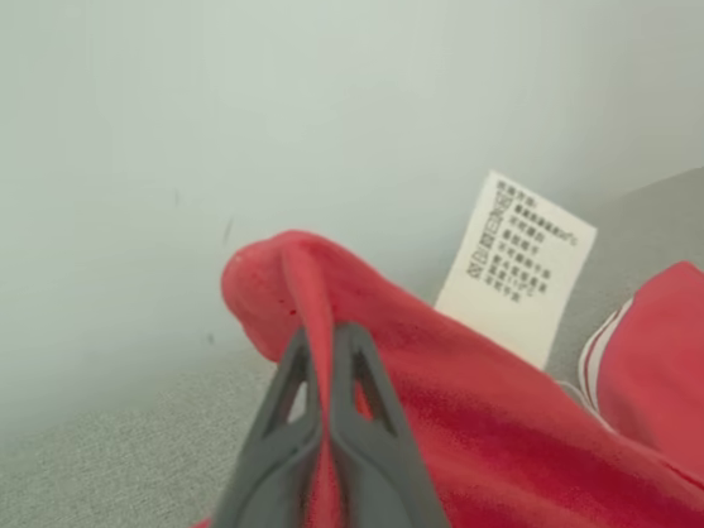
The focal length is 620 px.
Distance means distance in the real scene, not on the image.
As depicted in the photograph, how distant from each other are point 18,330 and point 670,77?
2.178 feet

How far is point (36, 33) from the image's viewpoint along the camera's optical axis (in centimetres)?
33.2

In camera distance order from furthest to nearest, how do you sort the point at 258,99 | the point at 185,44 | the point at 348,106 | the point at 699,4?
the point at 699,4, the point at 348,106, the point at 258,99, the point at 185,44

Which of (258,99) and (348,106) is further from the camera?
(348,106)

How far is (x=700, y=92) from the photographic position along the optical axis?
0.709 m

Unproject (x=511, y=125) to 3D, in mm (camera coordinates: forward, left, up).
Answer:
(572, -143, 123)

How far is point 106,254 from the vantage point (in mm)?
405

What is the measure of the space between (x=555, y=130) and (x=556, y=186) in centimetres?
6.4

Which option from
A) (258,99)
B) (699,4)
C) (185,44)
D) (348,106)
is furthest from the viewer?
(699,4)

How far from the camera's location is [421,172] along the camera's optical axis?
535mm

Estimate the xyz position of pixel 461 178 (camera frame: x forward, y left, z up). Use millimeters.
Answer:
(566, -98, 75)

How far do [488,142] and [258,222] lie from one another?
0.755 feet

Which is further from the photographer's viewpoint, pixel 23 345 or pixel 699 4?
pixel 699 4

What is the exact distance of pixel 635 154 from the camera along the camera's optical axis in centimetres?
69.6

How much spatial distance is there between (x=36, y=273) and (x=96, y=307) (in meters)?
0.048

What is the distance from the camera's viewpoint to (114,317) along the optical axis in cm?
42.6

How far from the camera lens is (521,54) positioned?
0.542m

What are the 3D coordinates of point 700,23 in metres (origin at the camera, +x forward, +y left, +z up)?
(0.655, -0.354, 0.243)

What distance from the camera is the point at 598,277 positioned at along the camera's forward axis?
40.2 centimetres

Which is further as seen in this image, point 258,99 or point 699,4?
point 699,4

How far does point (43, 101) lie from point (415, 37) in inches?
10.49

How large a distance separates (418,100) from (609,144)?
27.3 cm

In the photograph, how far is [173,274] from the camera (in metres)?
0.440
